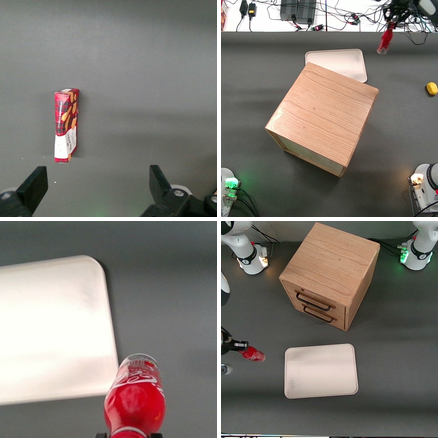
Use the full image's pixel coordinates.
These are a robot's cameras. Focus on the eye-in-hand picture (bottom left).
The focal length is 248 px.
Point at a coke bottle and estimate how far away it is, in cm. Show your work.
Location: (132, 404)
Endpoints: (105, 421), (162, 421)
Size in the image = 162 - 105 = 57 px
True size ≈ 4.2 cm
Distance from the camera = focal length * true size / size in the image = 248 * 4.2 / 57 = 18.3 cm
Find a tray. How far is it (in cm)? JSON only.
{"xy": [16, 330], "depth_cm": 48.9}
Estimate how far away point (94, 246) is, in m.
0.445
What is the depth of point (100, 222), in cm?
43.4
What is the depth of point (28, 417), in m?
0.540
